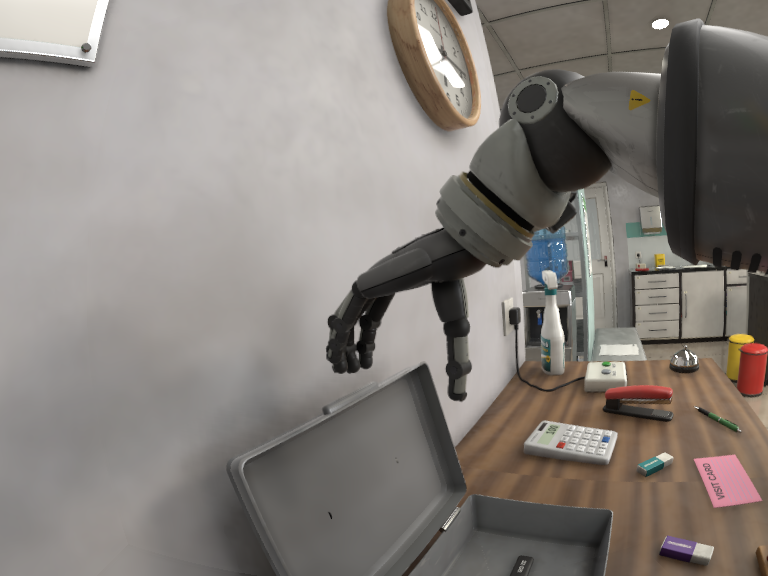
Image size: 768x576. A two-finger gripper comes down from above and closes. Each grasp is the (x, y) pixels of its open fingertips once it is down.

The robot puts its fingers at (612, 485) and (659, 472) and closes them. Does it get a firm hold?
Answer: No

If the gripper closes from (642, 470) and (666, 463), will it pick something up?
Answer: No

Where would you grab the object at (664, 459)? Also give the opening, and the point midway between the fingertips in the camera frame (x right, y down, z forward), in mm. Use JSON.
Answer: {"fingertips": [[634, 475], [674, 459]], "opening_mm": 81, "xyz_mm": [394, 261, 408]}

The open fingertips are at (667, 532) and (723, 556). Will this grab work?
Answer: No

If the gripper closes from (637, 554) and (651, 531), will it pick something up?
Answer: No

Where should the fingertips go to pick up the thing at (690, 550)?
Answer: [[678, 574], [690, 533]]

